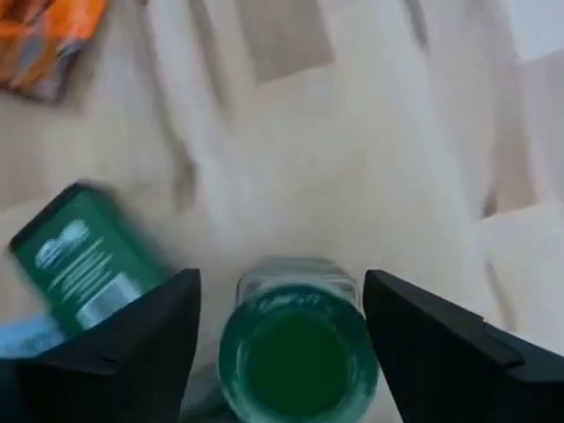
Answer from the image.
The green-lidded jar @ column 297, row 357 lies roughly 0.02 metres from the fingertips.
